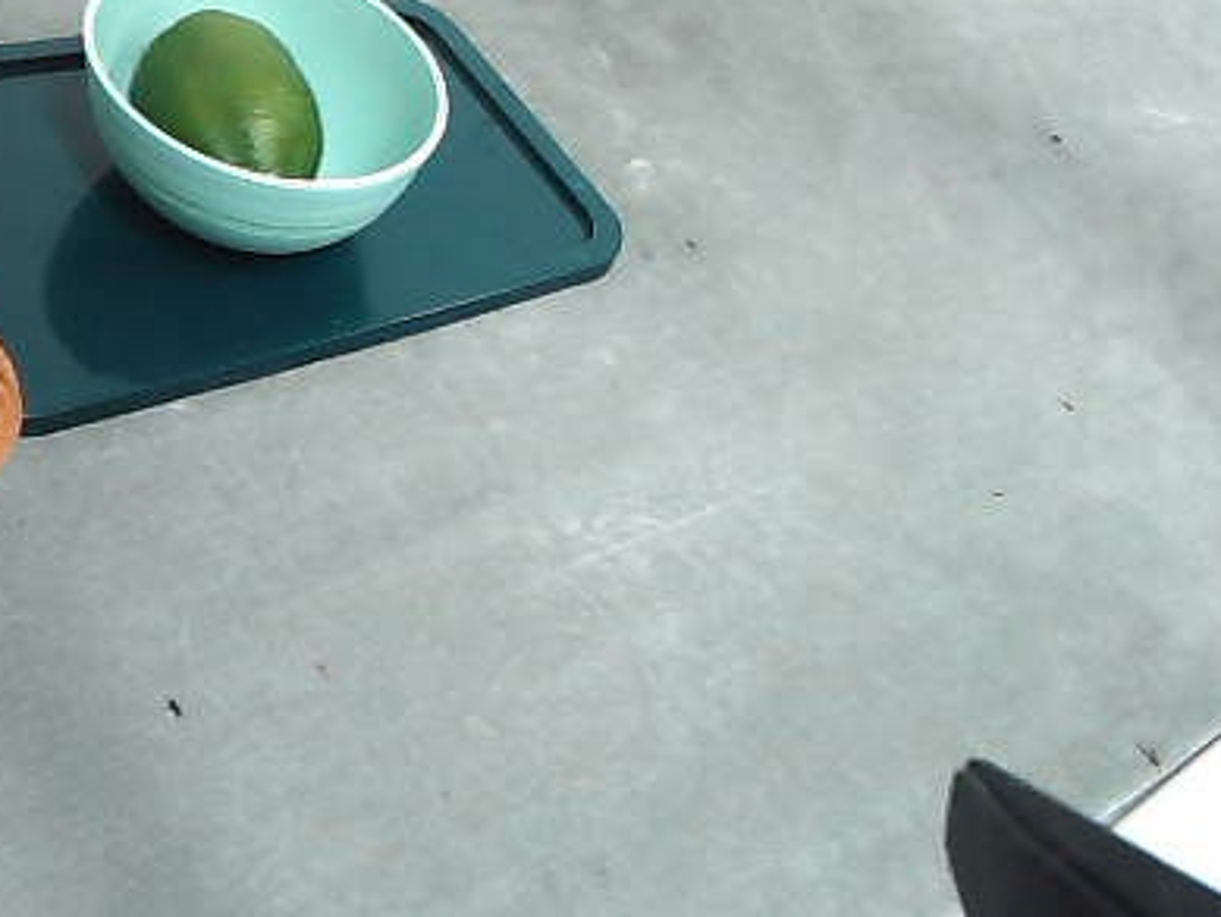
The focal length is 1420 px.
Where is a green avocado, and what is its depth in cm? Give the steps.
Location: (224, 89)
Opposite edges: (148, 47), (322, 134)
Apparent size = √((322 − 148)² + (134 − 47)²) = 195 px
Physical size ≈ 6.3 cm
Depth = focal length × physical size ÷ apparent size = 1420 × 6.3 ÷ 195 = 45.9 cm
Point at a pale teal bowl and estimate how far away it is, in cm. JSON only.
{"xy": [381, 64], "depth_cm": 50.1}
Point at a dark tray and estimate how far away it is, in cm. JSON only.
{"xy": [500, 218], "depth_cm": 54.1}
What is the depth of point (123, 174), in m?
0.498
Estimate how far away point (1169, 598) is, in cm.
52.1
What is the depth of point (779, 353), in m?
0.544
